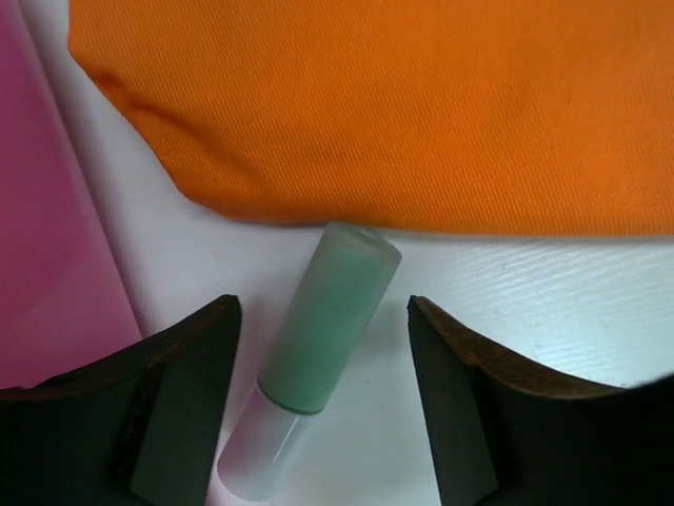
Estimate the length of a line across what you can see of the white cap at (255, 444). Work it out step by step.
Real span ~ 2.9 cm
Edge pixels: (232, 433), (294, 464)
Span in the image = sqrt((294 - 232)**2 + (464 - 433)**2) = 69 px
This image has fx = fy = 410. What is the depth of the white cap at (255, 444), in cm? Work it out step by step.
Distance from the camera = focal length * real span / span in the image = 410 * 2.9 / 69 = 17.2 cm
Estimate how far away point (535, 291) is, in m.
0.164
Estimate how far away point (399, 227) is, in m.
0.149
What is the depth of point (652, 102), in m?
0.122
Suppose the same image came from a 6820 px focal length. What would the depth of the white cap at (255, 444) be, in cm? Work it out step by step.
Distance from the camera = focal length * real span / span in the image = 6820 * 2.9 / 69 = 286.6 cm
